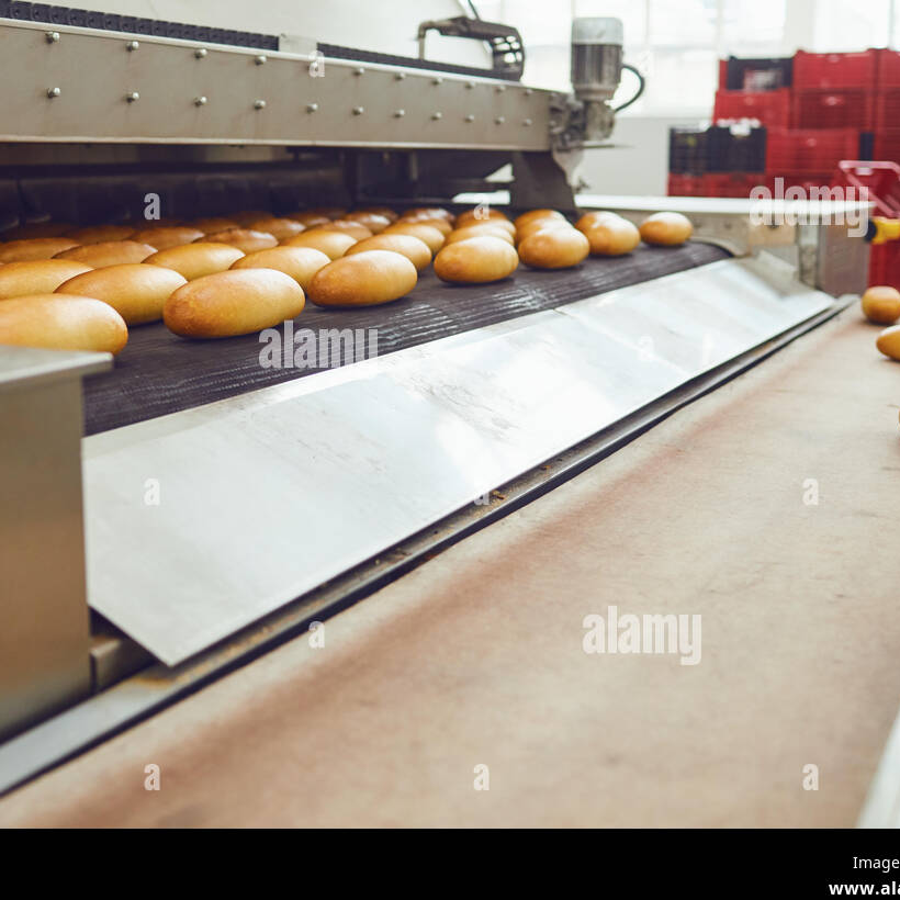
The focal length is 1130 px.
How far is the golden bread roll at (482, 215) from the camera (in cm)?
276.4
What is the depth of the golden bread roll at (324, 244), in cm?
206.2
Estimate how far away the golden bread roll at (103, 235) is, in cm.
206.1
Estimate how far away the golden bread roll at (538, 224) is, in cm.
256.1
